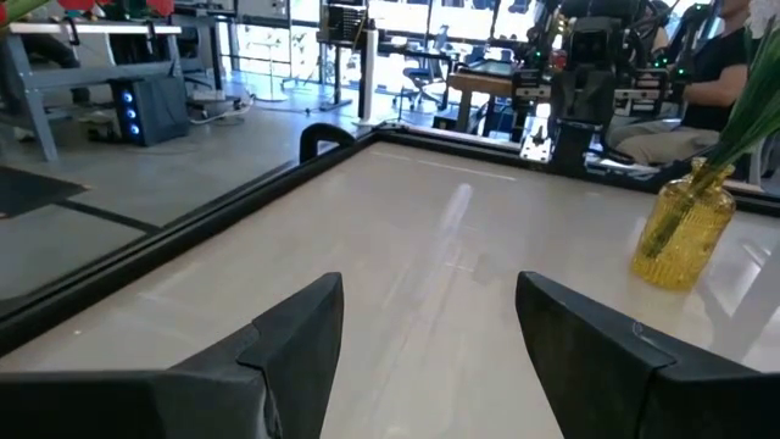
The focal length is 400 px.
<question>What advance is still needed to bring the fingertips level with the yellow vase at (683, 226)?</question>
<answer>265 mm</answer>
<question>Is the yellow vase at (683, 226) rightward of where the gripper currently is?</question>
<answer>yes</answer>
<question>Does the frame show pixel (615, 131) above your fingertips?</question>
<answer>yes</answer>
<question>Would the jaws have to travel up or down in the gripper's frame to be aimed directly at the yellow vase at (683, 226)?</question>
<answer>down</answer>
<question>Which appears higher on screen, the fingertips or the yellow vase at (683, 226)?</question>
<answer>the yellow vase at (683, 226)</answer>
